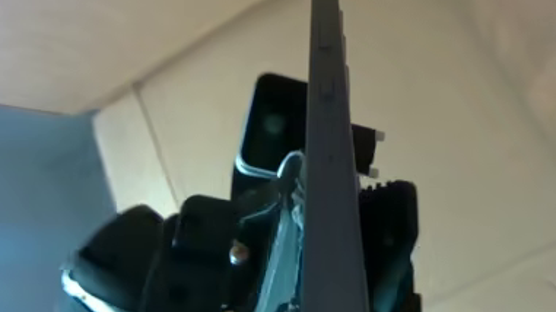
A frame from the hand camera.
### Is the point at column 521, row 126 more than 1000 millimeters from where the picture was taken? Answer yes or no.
no

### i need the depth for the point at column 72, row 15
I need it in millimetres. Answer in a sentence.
In this image, the depth of the point at column 72, row 15 is roughly 729 millimeters.

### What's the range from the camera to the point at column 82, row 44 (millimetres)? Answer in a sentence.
Along the camera's viewing axis, the point at column 82, row 44 is 810 millimeters out.

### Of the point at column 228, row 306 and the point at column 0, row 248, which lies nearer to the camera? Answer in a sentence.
When the point at column 228, row 306 and the point at column 0, row 248 are compared by distance to the camera, the closer is the point at column 228, row 306.

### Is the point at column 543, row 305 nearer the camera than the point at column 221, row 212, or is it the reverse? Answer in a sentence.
Of the two, the point at column 543, row 305 and the point at column 221, row 212, the one nearest the camera is the point at column 221, row 212.

